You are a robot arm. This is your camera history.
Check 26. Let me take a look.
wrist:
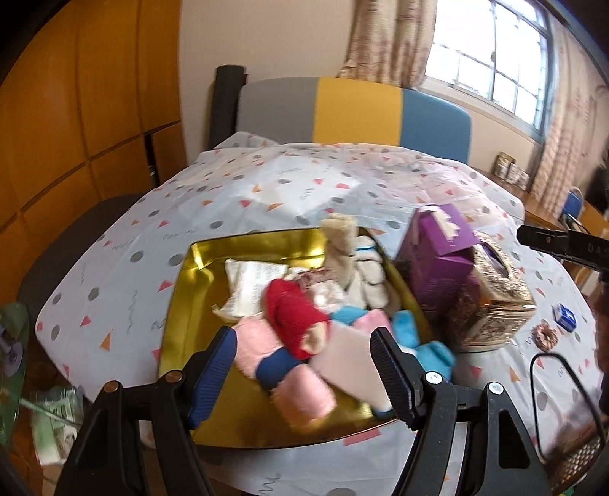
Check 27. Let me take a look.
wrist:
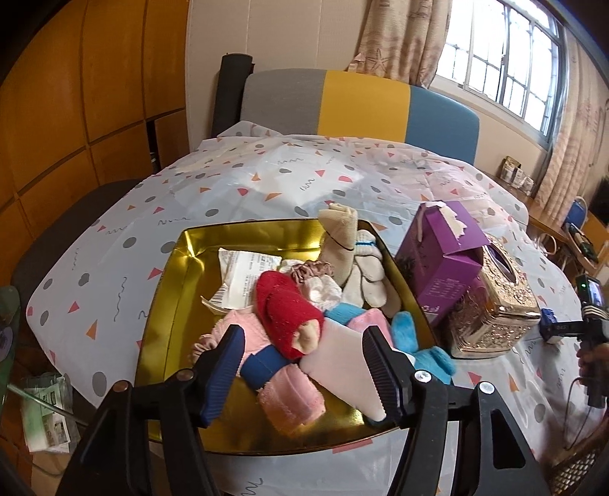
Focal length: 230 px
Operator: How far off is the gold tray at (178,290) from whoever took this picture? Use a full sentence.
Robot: In camera coordinates, the gold tray at (178,290) has a depth of 27.8 cm.
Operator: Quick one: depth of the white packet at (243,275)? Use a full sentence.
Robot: The white packet at (243,275) is at a depth of 26.1 cm.
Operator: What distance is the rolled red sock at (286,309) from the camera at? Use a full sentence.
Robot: From where the picture was taken, the rolled red sock at (286,309) is about 19.7 cm away.
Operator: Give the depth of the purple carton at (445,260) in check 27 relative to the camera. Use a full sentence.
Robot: The depth of the purple carton at (445,260) in check 27 is 19.5 cm.
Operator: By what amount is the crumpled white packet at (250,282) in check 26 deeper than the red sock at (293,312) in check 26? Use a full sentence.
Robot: Depth-wise, the crumpled white packet at (250,282) in check 26 exceeds the red sock at (293,312) in check 26 by 6.1 cm.
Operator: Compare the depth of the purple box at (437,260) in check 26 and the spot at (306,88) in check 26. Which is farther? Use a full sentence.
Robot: Of the purple box at (437,260) in check 26 and the spot at (306,88) in check 26, the more distant from the viewpoint is the spot at (306,88) in check 26.
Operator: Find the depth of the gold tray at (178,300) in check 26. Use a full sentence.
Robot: The camera depth at the gold tray at (178,300) in check 26 is 25.8 cm.
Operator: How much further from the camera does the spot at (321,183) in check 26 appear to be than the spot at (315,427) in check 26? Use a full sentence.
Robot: From the viewpoint, the spot at (321,183) in check 26 is farther than the spot at (315,427) in check 26 by approximately 39.0 cm.
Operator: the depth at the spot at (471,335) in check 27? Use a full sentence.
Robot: The camera depth at the spot at (471,335) in check 27 is 20.6 cm.
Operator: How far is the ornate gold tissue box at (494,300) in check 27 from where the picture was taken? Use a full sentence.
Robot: The distance from the camera to the ornate gold tissue box at (494,300) in check 27 comes out to 18.4 cm.
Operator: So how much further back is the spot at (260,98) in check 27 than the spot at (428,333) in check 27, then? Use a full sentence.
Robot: Depth-wise, the spot at (260,98) in check 27 exceeds the spot at (428,333) in check 27 by 65.6 cm.
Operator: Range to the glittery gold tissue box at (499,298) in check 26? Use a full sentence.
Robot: The distance between the lens and the glittery gold tissue box at (499,298) in check 26 is 19.4 cm.
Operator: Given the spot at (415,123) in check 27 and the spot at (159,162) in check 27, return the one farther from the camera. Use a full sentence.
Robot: Checking the spot at (415,123) in check 27 against the spot at (159,162) in check 27, the farther from the camera turns out to be the spot at (159,162) in check 27.
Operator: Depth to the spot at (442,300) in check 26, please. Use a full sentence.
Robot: The spot at (442,300) in check 26 is at a depth of 25.1 cm.
